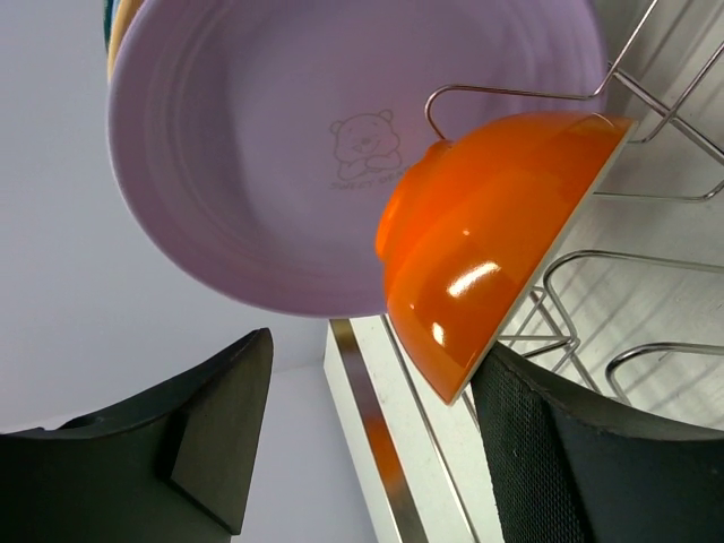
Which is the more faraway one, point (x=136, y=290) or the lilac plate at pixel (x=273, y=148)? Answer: point (x=136, y=290)
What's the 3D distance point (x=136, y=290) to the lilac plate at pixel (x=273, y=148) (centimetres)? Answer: 59.8 cm
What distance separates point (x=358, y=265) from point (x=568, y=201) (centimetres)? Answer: 14.5 cm
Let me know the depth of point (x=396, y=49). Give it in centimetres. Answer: 15.8 cm
